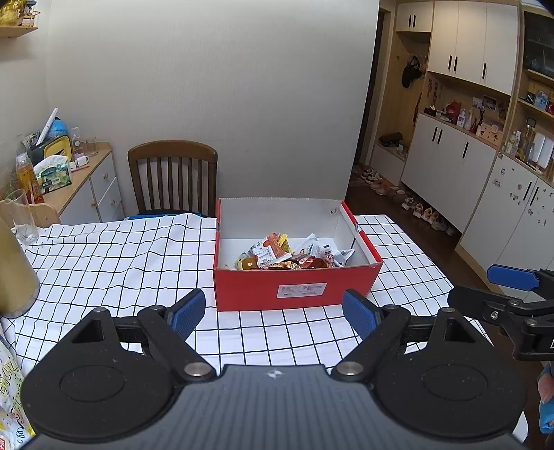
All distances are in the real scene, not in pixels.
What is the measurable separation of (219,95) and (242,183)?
469mm

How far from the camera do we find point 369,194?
260.4 centimetres

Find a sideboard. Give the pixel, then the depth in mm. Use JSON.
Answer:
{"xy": [87, 183], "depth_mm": 754}

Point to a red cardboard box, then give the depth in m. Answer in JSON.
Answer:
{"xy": [294, 289], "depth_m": 0.406}

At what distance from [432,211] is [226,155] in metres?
2.054

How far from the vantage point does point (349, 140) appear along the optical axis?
1.303 metres

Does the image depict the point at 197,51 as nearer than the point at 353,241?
No

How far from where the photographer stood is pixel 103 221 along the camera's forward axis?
2.969 feet

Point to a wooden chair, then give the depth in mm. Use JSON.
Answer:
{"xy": [173, 173], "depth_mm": 1159}

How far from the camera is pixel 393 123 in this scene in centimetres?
275.0

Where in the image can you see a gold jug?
[14, 277]

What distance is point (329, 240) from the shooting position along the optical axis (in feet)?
2.015

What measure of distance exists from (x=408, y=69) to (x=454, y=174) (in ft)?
4.901

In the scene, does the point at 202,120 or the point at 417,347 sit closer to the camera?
the point at 417,347

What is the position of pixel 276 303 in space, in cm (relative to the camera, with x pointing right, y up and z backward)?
(0.5, -12.2, -42.5)

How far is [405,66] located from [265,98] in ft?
8.023

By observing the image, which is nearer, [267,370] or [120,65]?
[267,370]

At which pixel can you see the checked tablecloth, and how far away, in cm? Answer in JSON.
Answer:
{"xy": [114, 256], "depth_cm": 49.1}

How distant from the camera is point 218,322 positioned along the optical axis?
405 millimetres

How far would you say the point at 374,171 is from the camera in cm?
292.7

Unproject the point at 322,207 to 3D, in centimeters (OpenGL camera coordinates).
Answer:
(10.7, 5.1, -57.0)

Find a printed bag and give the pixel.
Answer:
(10, 391)

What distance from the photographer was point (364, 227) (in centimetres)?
68.1
